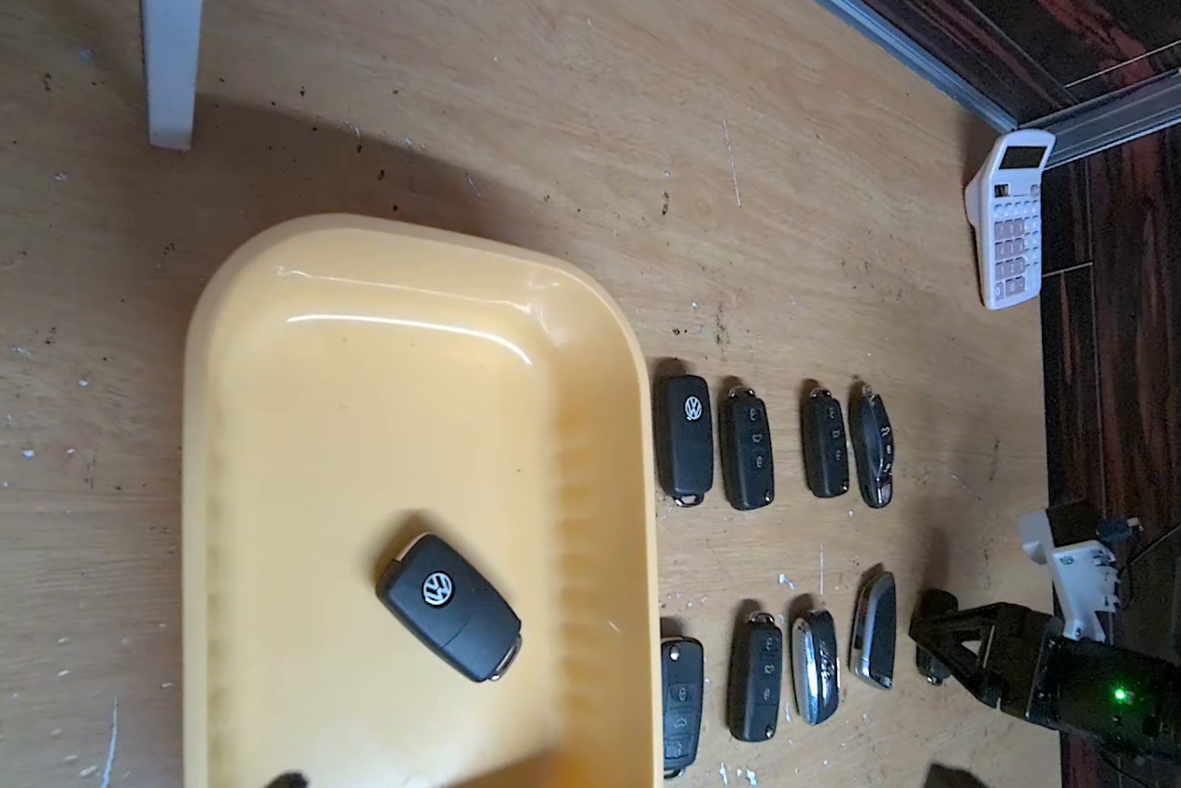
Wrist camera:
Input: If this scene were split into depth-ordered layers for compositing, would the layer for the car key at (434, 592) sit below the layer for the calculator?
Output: no
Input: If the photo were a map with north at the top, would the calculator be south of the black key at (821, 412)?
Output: no
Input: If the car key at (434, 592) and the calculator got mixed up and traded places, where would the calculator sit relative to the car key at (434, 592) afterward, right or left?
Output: left
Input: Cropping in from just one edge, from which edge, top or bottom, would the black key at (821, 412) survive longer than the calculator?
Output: top
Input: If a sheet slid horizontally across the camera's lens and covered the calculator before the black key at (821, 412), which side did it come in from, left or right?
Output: right
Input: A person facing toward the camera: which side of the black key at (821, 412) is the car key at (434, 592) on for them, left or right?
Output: right
